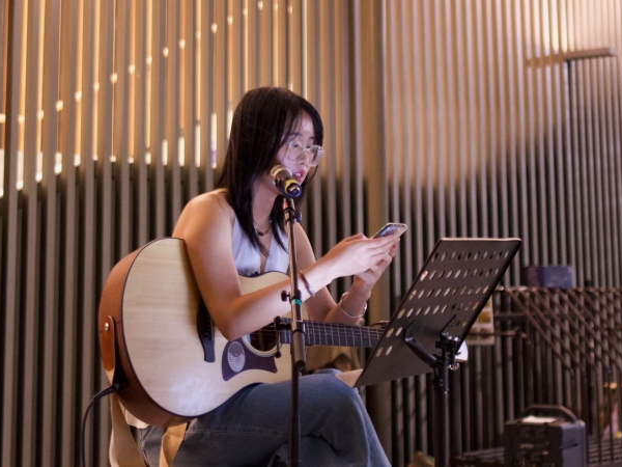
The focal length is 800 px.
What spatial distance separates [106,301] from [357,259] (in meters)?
0.70

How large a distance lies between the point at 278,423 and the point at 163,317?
1.39 feet

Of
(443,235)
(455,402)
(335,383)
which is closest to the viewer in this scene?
(335,383)

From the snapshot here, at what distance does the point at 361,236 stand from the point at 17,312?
74.7 inches

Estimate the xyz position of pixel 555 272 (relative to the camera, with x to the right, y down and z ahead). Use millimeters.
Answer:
(1687, 269, 5453)

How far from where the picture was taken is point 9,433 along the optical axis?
136 inches

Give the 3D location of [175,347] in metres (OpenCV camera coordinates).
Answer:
(-0.36, 0.31, 2.18)

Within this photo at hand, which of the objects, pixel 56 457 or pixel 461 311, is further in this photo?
pixel 56 457

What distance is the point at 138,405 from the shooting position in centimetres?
211

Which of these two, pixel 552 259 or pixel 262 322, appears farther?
pixel 552 259

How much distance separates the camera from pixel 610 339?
5.01 m

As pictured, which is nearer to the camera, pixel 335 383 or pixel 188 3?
pixel 335 383

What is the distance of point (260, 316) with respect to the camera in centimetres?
217

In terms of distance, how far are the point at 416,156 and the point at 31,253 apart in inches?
99.7

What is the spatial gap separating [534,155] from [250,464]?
4334mm

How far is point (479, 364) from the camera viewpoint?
5.31 m

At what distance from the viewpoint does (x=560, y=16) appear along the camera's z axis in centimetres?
630

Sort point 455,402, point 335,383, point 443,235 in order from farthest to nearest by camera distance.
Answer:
point 443,235
point 455,402
point 335,383

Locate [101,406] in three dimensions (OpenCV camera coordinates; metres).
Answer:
(-0.97, 0.80, 3.75)

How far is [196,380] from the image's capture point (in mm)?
2165

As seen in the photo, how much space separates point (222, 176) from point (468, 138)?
130 inches

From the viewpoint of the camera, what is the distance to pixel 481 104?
18.3 feet

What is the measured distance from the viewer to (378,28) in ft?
16.1
